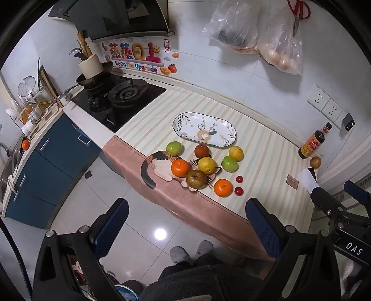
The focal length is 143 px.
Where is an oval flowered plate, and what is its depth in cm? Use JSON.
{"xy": [183, 123], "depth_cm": 63.1}
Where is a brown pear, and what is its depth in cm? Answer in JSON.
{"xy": [196, 179], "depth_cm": 45.3}
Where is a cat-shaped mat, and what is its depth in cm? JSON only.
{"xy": [160, 166], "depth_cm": 53.4}
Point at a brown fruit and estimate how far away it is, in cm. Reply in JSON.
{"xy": [202, 151], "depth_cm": 51.2}
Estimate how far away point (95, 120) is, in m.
0.66
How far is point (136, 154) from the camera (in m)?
0.56
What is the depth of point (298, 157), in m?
0.56
